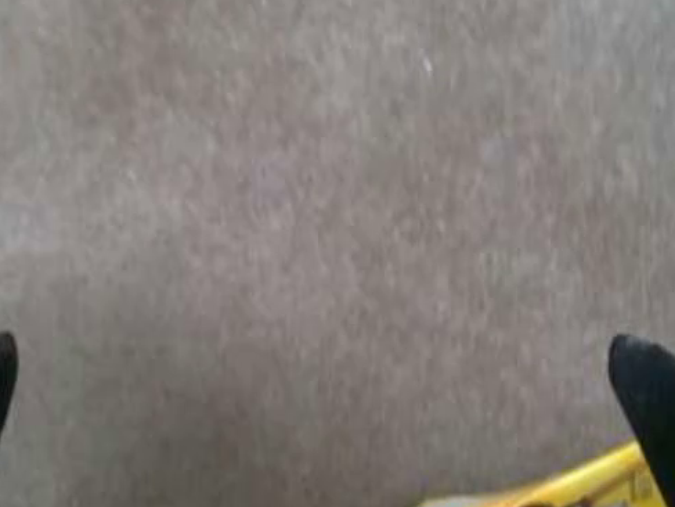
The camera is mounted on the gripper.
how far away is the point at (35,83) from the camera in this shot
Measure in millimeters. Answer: 418 millimeters
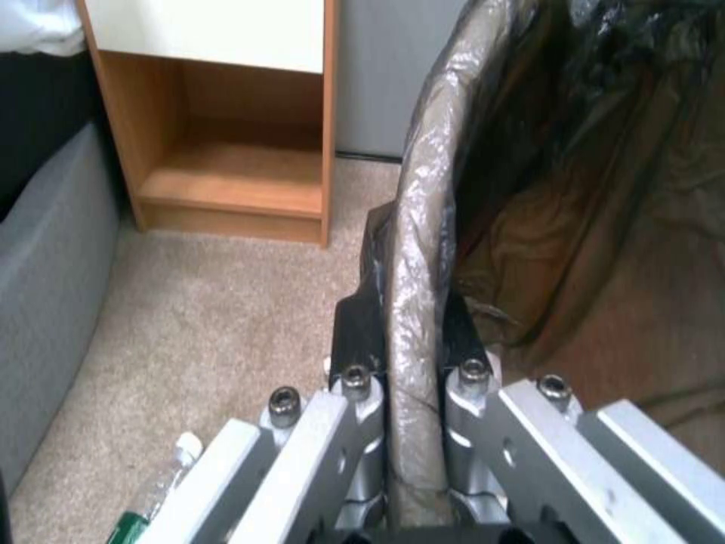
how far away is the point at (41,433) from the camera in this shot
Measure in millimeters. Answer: 495 millimeters
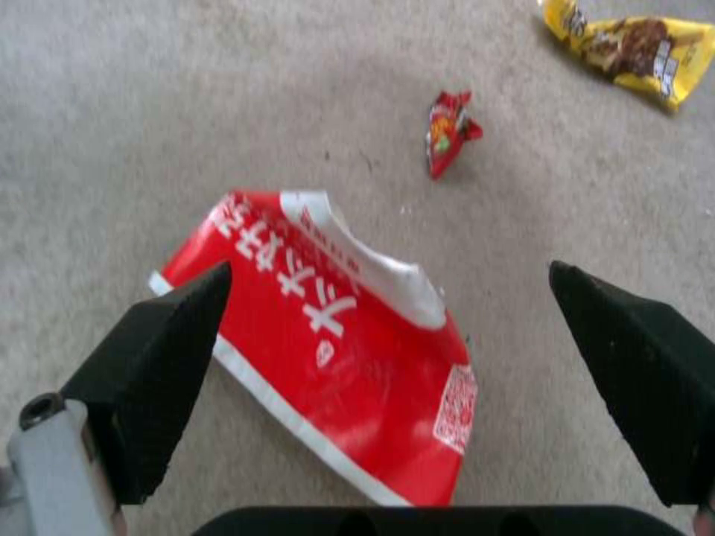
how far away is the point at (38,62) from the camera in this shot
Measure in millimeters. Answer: 232 millimeters
